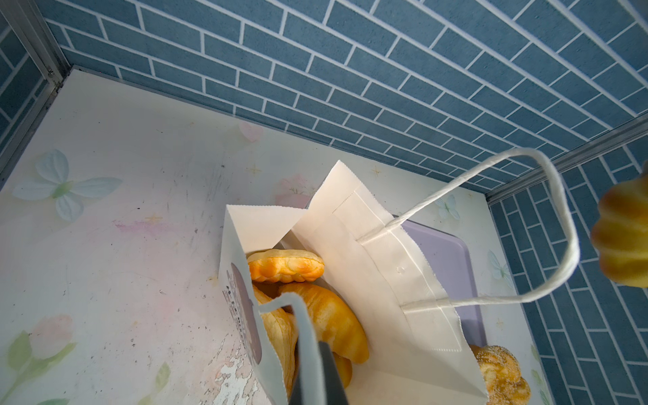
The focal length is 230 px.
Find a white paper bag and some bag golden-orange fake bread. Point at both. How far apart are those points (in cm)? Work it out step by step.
White paper bag: pixel (412, 297), depth: about 18.7 cm
Bag golden-orange fake bread: pixel (275, 265), depth: about 23.9 cm
Offset in the image plane: about 12.3 cm
Depth offset = 23.9 - 18.7 = 5.2 cm
Distance = sqrt(offset in the image plane^2 + depth offset^2) = sqrt(12.3^2 + 5.2^2) = 13.4 cm
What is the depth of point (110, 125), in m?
0.408
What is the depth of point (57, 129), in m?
0.373
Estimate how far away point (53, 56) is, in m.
0.414
